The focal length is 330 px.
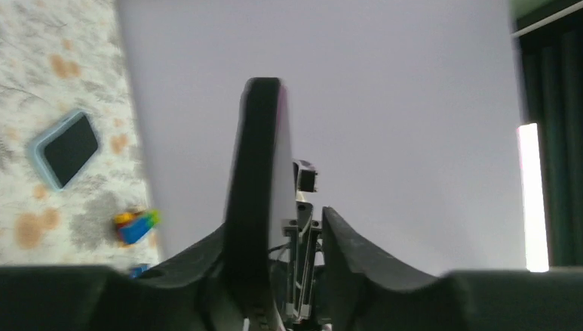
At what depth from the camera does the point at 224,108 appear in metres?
0.794

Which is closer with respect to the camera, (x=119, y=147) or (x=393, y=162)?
(x=119, y=147)

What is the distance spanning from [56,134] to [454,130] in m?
0.824

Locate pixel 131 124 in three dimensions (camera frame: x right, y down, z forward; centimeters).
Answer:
(-36.4, -9.3, 73.9)

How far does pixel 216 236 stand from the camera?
10.3 centimetres

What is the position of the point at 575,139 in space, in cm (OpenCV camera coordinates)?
(177.7, -16.3, 200.1)

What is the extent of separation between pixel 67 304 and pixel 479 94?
937mm

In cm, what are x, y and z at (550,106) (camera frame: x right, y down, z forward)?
(171.1, -39.1, 211.7)

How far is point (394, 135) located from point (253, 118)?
762mm

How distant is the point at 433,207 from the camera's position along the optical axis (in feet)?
2.691

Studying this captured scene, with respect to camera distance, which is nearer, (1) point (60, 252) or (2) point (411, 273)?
(2) point (411, 273)

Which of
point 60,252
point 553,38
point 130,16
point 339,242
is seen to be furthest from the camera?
point 553,38

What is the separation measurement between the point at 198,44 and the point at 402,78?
19.76 inches

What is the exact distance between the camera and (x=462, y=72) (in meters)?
0.803

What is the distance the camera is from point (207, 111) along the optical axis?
79.3 cm

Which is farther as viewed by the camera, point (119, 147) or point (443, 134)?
point (443, 134)

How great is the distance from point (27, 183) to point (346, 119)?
629 mm

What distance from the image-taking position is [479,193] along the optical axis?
0.821m

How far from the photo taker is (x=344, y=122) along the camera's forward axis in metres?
0.803

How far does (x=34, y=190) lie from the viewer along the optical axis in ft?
1.378

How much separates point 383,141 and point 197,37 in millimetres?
517

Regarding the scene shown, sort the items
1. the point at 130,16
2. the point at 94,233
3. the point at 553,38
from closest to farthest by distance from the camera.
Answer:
the point at 94,233 → the point at 130,16 → the point at 553,38

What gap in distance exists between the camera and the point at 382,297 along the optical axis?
50 mm
